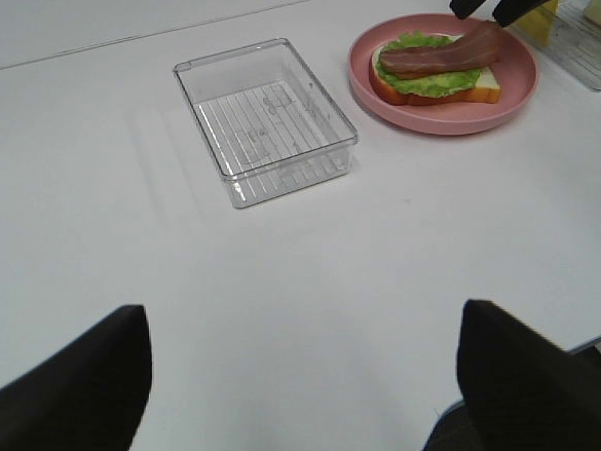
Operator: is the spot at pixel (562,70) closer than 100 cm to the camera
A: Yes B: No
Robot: A
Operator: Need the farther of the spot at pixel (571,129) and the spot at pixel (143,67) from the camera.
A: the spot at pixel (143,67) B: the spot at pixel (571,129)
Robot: A
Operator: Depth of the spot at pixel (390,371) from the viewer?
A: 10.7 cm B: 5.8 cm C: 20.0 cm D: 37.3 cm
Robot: D
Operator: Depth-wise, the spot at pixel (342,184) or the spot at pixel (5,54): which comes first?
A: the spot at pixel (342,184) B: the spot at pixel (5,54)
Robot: A
